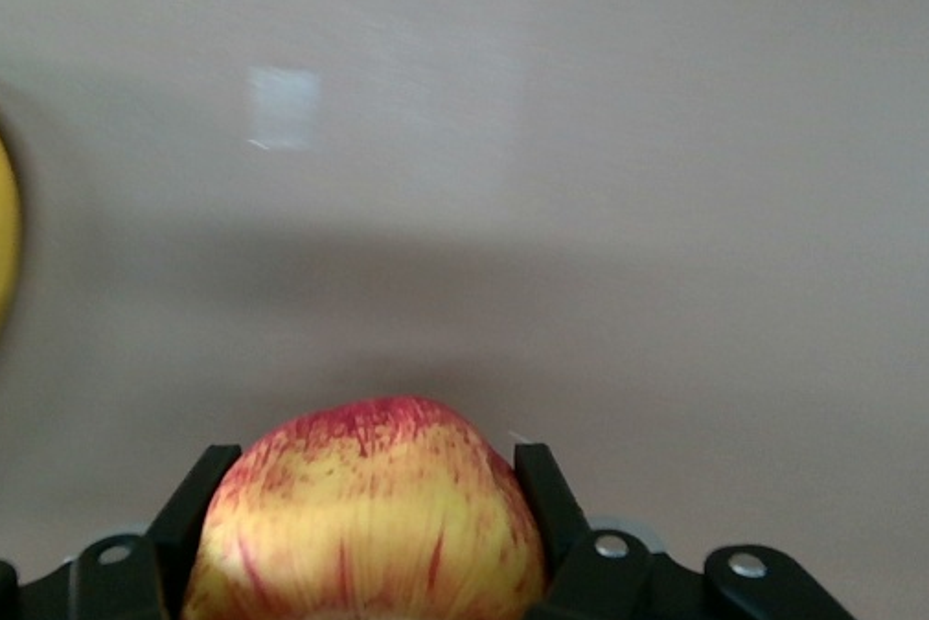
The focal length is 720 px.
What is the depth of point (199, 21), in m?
0.267
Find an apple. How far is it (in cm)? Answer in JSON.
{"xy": [372, 521], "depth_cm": 11.3}
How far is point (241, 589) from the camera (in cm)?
11.1
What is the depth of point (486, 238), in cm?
27.7
